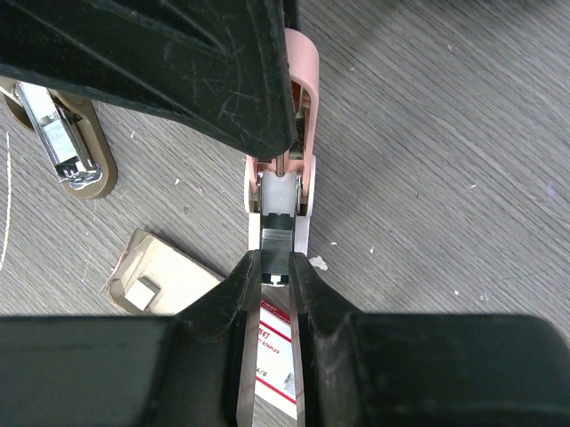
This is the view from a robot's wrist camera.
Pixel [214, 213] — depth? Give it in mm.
~179 millimetres
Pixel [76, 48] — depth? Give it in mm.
~70 millimetres
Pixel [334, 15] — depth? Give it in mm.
~167 millimetres
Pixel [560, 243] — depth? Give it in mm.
~160 millimetres
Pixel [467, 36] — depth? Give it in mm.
~161 millimetres
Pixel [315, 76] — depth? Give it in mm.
~91 millimetres
